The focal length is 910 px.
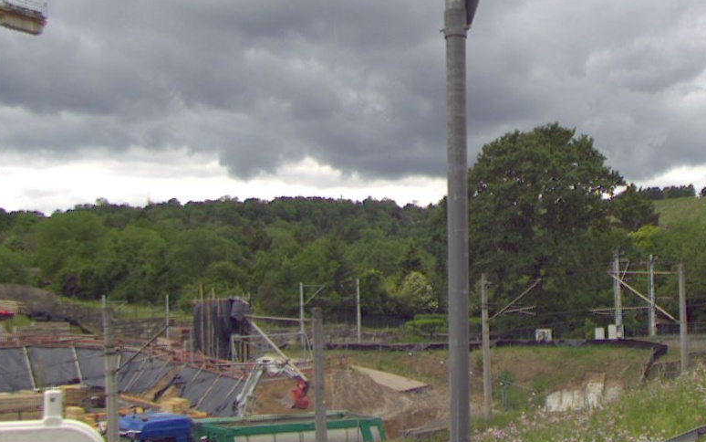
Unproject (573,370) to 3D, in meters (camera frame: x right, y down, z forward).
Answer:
(15.27, 9.84, 60.86)

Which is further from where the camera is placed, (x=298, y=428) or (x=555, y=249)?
(x=555, y=249)

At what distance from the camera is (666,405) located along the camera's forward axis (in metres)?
7.83

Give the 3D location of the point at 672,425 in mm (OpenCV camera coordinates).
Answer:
(2838, 1730, 7740)

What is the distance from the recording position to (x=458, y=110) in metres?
3.38

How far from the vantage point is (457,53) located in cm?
342

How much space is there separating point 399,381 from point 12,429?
91.8 ft

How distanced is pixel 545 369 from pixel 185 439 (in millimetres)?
36376

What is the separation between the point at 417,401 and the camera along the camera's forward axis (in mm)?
62145

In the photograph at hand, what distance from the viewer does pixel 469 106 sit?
11.1 feet

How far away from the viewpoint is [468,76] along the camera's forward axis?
3529mm

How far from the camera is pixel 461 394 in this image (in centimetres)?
6374

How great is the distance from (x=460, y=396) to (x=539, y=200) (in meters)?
19.9

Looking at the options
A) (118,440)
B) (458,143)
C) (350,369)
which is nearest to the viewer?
(458,143)

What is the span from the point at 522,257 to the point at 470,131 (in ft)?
251

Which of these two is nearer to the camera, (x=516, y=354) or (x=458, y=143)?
(x=458, y=143)

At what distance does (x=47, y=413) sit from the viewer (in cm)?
5703

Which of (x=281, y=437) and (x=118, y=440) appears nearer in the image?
(x=118, y=440)

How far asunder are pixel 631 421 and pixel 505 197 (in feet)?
236

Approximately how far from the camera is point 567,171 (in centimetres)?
7618

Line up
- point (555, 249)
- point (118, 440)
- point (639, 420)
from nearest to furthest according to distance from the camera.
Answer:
point (639, 420), point (118, 440), point (555, 249)

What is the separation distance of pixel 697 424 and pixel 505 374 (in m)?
57.6

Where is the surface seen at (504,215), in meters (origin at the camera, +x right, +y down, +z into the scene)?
(13.35, -0.53, 78.08)
